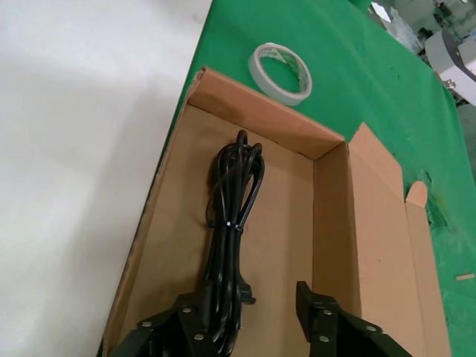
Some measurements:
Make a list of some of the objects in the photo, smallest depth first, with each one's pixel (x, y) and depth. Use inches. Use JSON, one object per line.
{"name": "black power cable", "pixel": [237, 171], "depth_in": 9.5}
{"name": "brown cardboard box", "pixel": [331, 214], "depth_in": 12.2}
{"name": "white tape roll", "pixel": [280, 53], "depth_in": 15.7}

